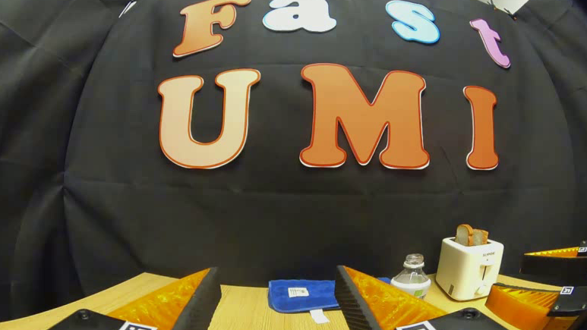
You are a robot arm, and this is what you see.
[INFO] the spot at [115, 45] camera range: 60.8cm
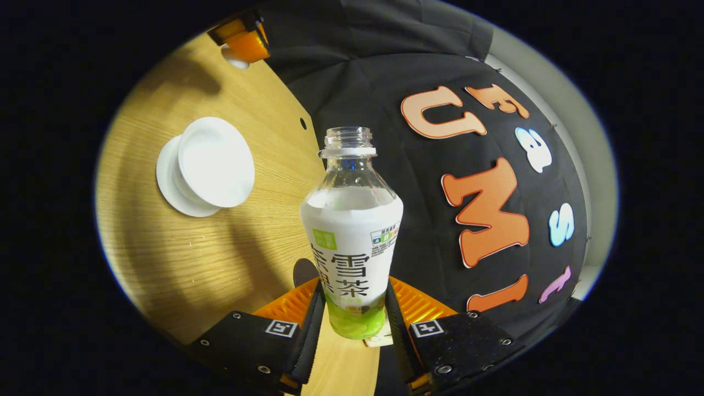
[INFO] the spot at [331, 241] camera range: 8.0cm
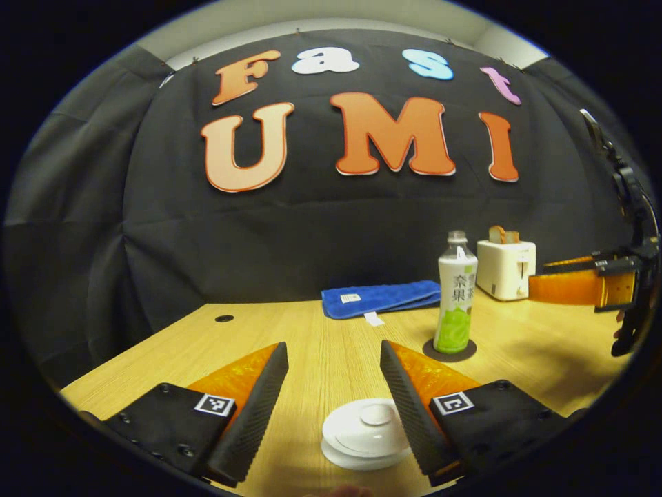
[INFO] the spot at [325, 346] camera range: 39.8cm
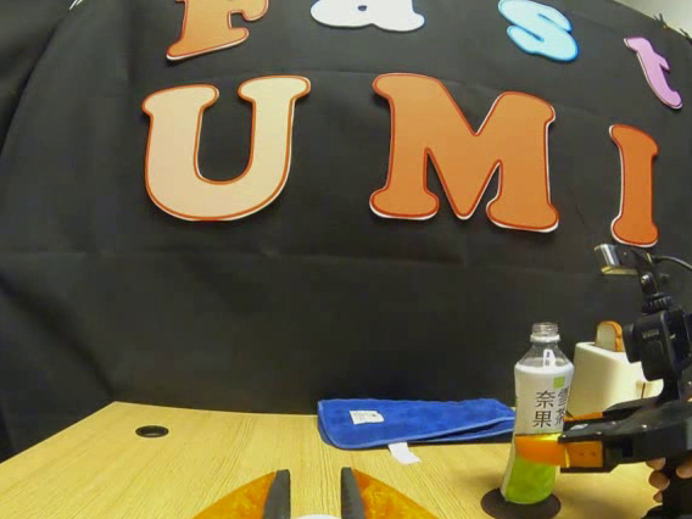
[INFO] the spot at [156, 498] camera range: 32.0cm
